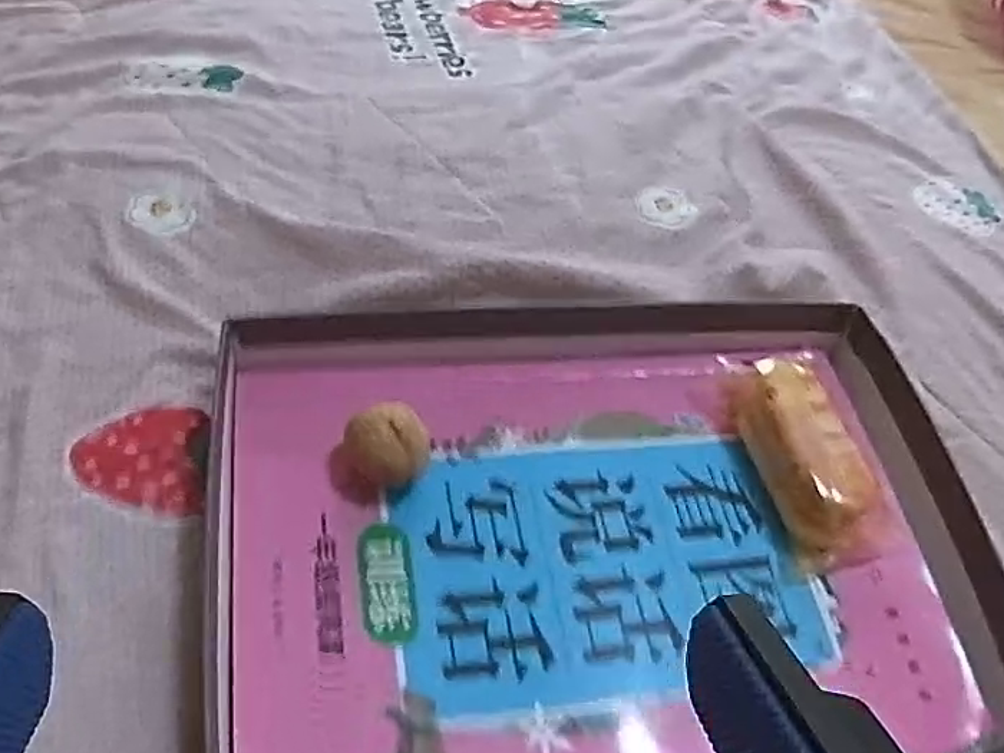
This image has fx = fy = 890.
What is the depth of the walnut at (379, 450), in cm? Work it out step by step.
Real size ≈ 3.3 cm
Edges: (346, 467), (425, 428)
Apparent size = √((425 − 346)² + (467 − 428)²) = 88 px
Distance from the camera = focal length × real size ÷ apparent size = 890 × 3.3 ÷ 88 = 33.4 cm
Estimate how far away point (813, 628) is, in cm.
30.1
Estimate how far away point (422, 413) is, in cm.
36.8
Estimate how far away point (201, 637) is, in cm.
29.7
